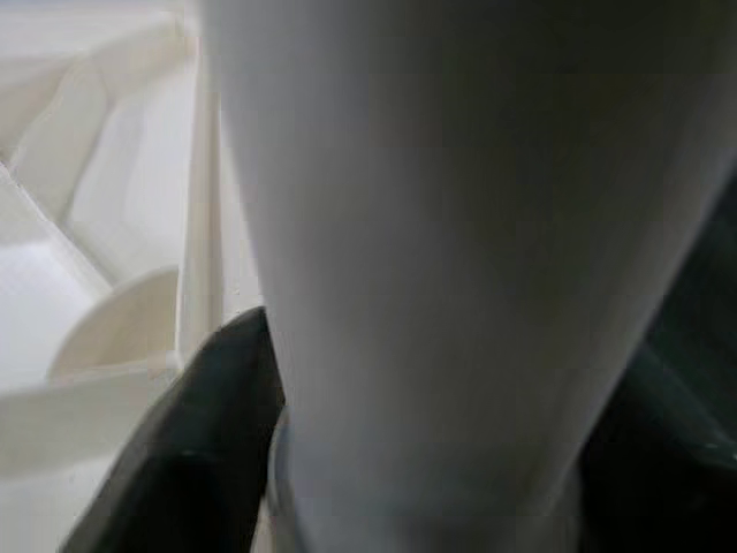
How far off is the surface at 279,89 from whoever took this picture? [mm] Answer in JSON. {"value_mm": 47}
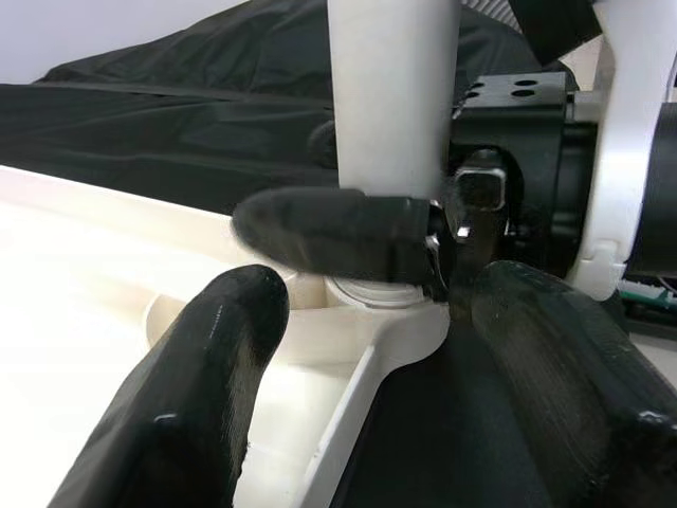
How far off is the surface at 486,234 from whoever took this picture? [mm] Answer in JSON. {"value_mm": 109}
